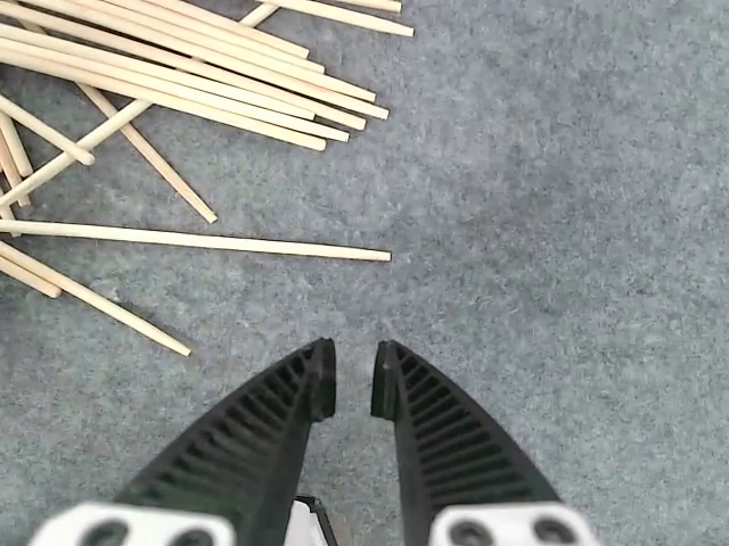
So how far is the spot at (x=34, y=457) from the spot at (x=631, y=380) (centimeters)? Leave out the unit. 30.8
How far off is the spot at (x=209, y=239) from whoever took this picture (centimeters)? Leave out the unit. 24.7
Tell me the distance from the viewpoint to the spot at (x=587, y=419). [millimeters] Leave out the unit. 283
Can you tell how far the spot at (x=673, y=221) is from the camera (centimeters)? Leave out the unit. 28.3
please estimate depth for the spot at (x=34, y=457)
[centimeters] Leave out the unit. 24.5
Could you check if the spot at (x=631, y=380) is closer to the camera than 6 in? no
